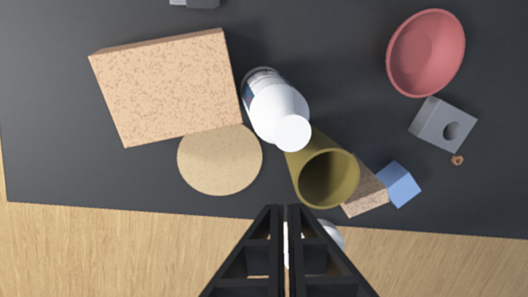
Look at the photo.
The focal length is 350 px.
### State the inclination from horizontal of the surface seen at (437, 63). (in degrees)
46 deg

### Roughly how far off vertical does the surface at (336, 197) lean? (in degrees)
5 deg

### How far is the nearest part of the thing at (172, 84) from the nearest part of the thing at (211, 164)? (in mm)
4 millimeters

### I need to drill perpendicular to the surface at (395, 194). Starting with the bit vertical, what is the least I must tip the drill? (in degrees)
0 deg

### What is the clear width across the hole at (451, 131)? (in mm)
26 millimeters

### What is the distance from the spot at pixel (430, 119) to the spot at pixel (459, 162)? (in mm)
106 millimeters

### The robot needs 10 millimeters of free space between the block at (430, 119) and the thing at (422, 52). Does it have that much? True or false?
true

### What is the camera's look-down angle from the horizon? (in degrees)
66 deg

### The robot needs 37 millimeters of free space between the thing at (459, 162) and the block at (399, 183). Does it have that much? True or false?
true

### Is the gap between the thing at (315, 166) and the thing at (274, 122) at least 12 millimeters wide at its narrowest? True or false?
true

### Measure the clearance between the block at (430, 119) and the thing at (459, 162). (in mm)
24 millimeters

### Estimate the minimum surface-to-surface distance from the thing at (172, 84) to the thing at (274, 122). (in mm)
6 millimeters

